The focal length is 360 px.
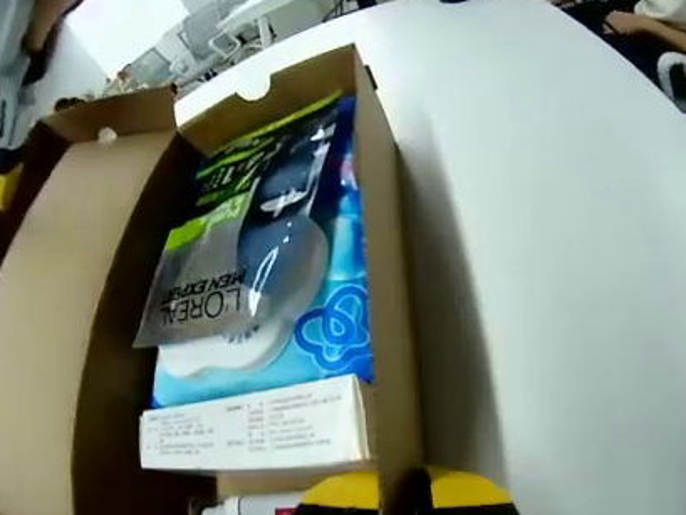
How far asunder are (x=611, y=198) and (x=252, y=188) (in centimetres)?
21.4

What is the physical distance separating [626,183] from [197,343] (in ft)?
0.86

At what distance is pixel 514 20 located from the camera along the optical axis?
0.34 meters

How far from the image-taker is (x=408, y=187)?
23.2 centimetres

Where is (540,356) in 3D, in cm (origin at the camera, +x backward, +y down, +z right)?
(-13.9, 4.4, 9.0)

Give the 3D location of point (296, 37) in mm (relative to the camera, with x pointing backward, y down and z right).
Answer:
(-596, -433, -107)

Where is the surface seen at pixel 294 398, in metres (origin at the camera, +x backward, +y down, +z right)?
(-0.120, 0.050, -0.019)

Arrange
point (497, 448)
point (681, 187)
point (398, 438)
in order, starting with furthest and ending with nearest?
point (681, 187), point (497, 448), point (398, 438)

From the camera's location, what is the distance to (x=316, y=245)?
6.41 inches

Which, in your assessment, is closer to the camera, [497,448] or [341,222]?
[497,448]

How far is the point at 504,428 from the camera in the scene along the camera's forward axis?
12.9 cm

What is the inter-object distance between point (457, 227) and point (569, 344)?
9.3cm

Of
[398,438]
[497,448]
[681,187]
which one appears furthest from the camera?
[681,187]

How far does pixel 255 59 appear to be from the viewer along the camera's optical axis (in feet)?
2.00

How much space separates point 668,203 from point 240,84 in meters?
0.59

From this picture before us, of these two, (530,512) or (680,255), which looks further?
(680,255)

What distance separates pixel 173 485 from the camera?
6.41 inches

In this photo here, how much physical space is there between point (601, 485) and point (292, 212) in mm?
191

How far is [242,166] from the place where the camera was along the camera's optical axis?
0.760 feet

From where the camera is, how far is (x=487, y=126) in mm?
239

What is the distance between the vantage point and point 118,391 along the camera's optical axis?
16.5 cm

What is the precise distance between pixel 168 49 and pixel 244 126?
407.2cm

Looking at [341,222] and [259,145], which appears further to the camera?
[259,145]
